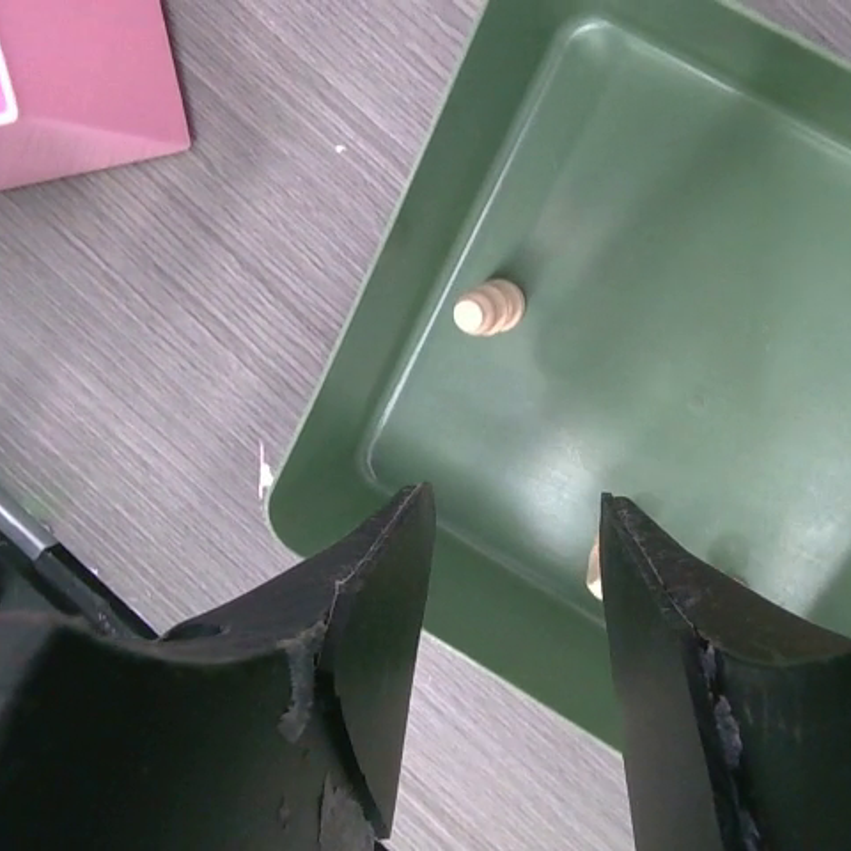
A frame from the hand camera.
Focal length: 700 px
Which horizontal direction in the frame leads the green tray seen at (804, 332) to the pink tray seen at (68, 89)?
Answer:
left
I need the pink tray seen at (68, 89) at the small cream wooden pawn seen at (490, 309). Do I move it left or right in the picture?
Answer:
right
